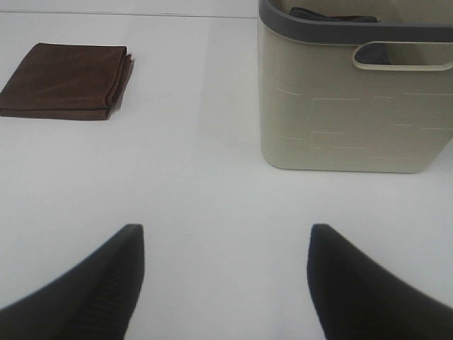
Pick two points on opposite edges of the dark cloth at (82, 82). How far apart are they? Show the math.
Actual size: about 16.8 cm
Opposite edges: (9, 79), (124, 84)
Size in the image = sqrt((124 - 9)^2 + (84 - 79)^2) = 115 px
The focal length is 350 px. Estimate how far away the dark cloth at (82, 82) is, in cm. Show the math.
Depth = focal length * actual size / size in the image = 350 * 16.8 / 115 = 51.1 cm
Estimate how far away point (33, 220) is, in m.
0.41
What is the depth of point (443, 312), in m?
0.07
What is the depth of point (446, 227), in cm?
39.7
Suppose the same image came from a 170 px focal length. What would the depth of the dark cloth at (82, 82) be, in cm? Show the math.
Depth = focal length * actual size / size in the image = 170 * 16.8 / 115 = 24.8 cm
